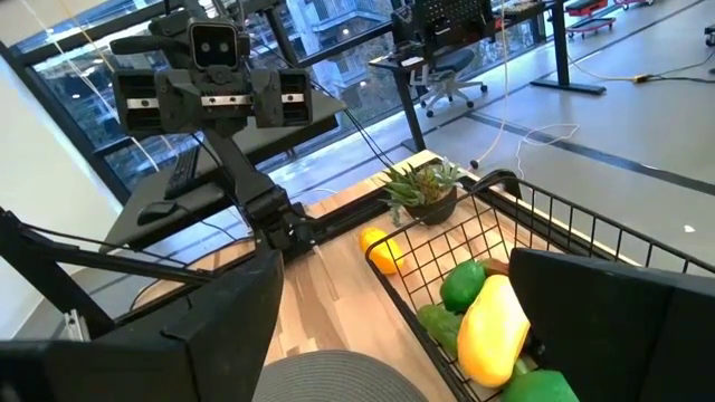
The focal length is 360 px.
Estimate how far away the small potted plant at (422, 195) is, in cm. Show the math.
True size ~ 9.6 cm
Endpoints: (419, 168), (427, 223)
Size in pixels = sqrt((427 - 419)**2 + (223 - 168)**2) = 56 px
Depth = focal length * true size / size in pixels = 360 * 9.6 / 56 = 61.7 cm
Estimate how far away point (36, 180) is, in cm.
273.9
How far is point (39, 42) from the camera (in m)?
2.786
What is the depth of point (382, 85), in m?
3.687
